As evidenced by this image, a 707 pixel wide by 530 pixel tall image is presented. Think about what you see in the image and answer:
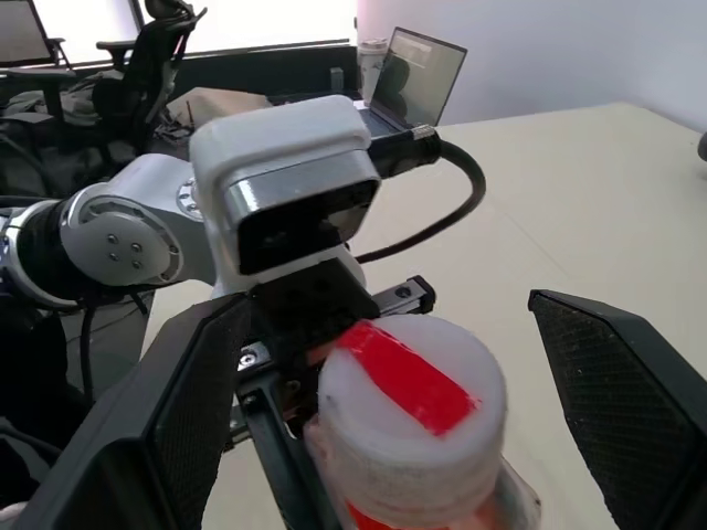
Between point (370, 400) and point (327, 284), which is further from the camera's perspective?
point (327, 284)

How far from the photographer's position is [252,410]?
0.134 metres

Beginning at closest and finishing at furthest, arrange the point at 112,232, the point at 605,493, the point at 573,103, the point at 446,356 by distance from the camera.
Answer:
the point at 605,493, the point at 446,356, the point at 112,232, the point at 573,103

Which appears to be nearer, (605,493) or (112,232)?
(605,493)

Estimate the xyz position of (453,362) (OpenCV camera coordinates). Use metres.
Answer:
(0.024, 0.022, 0.098)

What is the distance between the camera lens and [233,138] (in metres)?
0.106

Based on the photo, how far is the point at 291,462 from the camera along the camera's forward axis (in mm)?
123

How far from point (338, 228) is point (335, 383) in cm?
5.9

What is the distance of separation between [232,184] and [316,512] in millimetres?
89

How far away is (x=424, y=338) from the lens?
0.339 feet

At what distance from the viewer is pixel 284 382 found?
0.450 feet

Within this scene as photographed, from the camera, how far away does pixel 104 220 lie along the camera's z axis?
0.211 metres

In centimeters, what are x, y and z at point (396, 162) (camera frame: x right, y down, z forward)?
(1.5, -3.1, 13.3)

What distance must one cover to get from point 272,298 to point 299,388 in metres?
0.031

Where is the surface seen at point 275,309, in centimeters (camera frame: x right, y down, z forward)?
(-2.4, 1.5, 14.6)

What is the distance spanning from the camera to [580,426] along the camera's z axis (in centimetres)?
8.1

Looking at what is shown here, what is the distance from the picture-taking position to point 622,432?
70mm

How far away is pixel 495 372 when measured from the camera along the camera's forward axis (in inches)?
3.78

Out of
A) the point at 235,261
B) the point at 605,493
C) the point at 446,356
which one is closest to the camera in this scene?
the point at 605,493

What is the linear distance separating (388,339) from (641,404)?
50 mm

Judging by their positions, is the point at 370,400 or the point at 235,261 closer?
the point at 370,400
